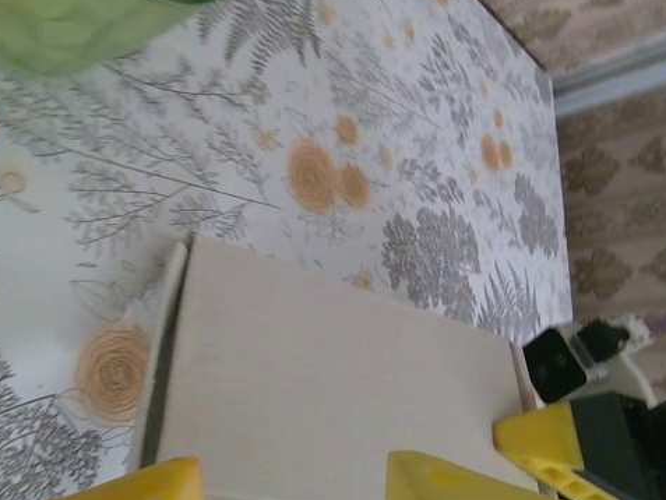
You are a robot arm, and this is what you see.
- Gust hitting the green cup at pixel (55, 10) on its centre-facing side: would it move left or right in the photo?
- Left.
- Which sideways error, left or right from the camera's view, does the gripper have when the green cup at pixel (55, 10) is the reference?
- Right.
